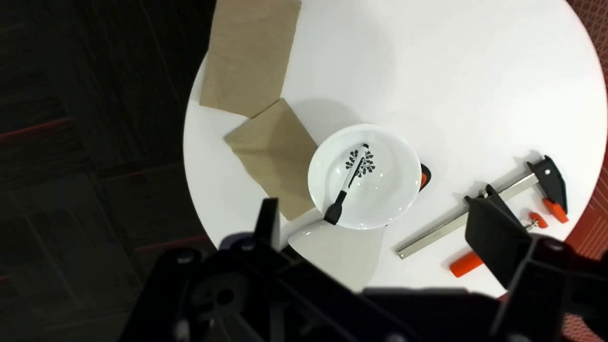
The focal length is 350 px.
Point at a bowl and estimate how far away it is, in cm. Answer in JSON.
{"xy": [394, 187], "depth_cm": 49.0}
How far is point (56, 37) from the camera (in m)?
1.121
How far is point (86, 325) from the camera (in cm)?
157.0
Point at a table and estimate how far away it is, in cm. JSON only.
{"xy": [475, 85], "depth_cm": 47.3}
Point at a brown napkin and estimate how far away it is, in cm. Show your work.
Location: (280, 154)
Edges: (256, 181), (313, 140)
Apparent span = √((313 − 256)² + (181 − 140)²) = 70 px
Physical span ≈ 10.5 cm
Depth = focal length × physical span / apparent span = 350 × 10.5 / 70 = 52.5 cm
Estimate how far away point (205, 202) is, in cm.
53.7
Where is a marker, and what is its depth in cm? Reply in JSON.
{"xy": [348, 184], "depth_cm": 47.5}
